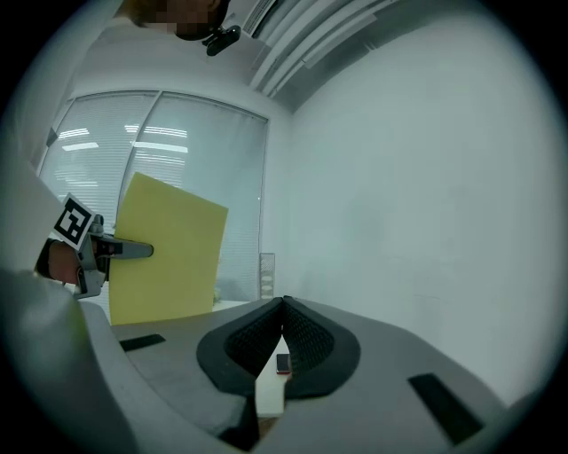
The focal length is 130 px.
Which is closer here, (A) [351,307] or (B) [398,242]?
(B) [398,242]

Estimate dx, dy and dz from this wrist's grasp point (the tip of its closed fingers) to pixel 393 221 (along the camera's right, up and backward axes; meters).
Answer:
(0.550, 0.082, -0.455)

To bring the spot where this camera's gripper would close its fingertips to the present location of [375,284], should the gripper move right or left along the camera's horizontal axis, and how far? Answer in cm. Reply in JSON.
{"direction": "right", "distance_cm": 48.7}

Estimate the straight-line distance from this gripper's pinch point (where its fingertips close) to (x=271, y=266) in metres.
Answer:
0.604

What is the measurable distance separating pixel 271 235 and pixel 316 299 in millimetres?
638

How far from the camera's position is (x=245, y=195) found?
109.8 centimetres

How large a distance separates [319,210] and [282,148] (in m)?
0.841

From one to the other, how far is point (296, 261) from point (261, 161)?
3.231ft

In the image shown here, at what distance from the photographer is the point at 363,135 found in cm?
70.1

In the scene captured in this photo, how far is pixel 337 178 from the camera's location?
0.871 meters

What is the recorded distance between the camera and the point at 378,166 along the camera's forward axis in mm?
633

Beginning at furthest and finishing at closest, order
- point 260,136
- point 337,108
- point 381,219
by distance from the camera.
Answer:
point 260,136 → point 337,108 → point 381,219

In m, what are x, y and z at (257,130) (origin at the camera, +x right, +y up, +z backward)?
(-0.279, 0.999, -1.201)

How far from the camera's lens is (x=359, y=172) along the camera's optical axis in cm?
73.4

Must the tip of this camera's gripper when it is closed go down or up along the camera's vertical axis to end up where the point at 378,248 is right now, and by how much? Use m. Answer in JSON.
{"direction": "down", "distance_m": 0.061}

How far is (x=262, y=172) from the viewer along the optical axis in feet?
3.932

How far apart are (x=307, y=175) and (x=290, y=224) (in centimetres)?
48.2

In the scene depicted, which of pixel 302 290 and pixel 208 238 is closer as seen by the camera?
pixel 208 238

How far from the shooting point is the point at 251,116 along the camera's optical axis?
116.9 cm

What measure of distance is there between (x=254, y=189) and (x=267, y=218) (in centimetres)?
28.7

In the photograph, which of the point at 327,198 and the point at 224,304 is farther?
the point at 327,198

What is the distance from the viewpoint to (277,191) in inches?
48.85

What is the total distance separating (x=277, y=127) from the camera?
51.49 inches

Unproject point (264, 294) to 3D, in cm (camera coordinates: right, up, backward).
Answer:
(-10.5, -36.0, -66.1)

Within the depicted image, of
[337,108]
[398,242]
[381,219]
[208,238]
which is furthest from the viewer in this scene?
[337,108]

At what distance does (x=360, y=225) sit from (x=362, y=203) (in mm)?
131

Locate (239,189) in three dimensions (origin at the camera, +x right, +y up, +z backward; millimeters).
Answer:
(-383, 317, -1072)
